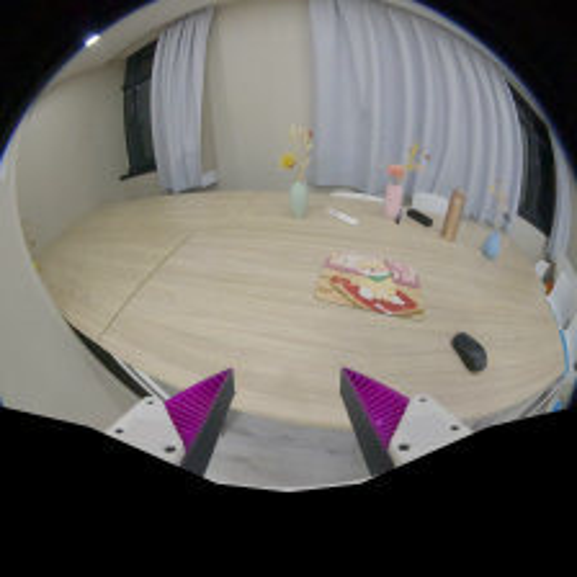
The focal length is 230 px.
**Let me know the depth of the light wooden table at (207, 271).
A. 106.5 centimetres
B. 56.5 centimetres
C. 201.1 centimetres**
B.

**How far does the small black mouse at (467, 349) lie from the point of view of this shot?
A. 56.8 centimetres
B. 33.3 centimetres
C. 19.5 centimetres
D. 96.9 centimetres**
B.

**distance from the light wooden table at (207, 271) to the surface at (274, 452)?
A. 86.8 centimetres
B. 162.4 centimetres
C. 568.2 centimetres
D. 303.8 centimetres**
A.

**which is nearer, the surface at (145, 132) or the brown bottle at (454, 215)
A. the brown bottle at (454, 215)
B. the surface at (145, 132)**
A.

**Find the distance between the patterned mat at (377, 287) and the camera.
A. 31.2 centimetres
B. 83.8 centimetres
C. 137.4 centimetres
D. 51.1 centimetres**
D.

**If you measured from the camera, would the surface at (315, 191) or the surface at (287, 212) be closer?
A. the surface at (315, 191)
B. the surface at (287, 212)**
B.

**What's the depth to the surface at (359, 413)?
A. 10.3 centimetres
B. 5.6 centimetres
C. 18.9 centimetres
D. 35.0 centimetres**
A.

